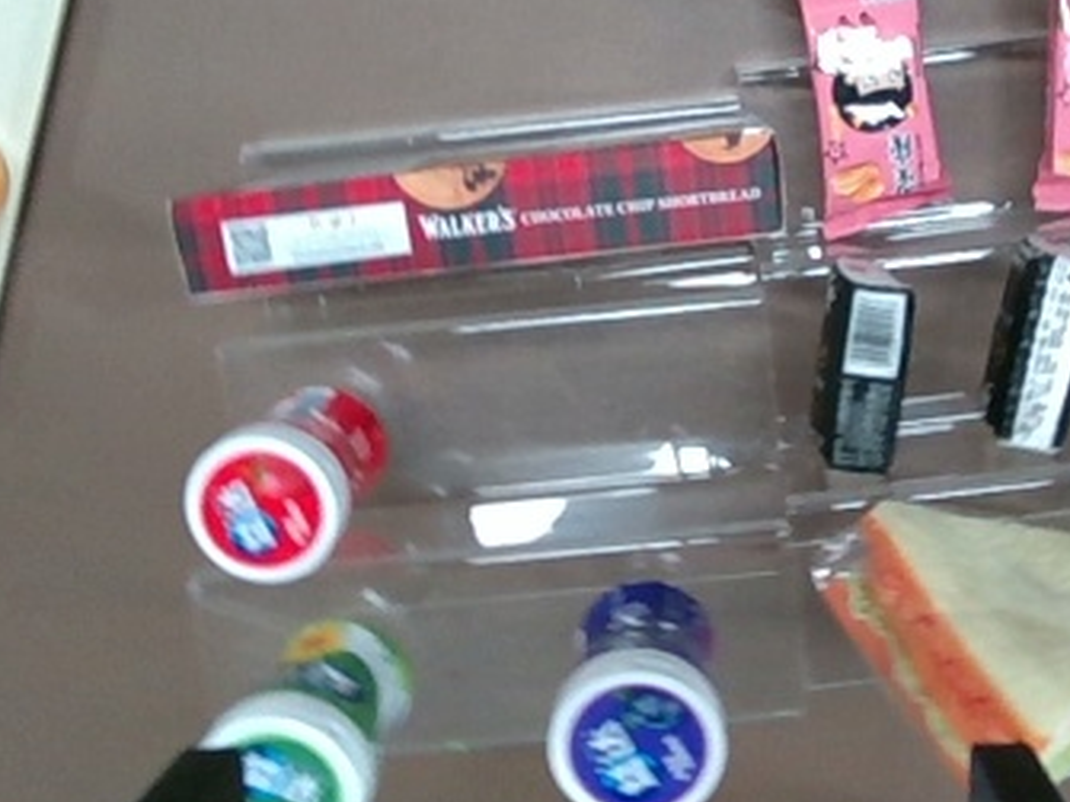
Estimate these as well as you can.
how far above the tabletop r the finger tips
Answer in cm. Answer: The tips are 44.9 centimetres up.
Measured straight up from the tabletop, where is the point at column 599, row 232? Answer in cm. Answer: Its height is 11.0 centimetres.
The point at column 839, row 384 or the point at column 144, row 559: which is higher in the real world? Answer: It's the point at column 839, row 384.
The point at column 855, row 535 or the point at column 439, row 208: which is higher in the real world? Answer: It's the point at column 855, row 535.
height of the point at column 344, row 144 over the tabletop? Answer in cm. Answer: Its height is 0.0 centimetres.
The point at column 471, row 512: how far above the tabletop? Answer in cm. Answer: It's 1.5 centimetres up.
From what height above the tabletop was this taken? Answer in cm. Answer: The camera is at 59.2 centimetres.
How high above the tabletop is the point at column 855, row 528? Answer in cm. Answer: Its height is 16.0 centimetres.
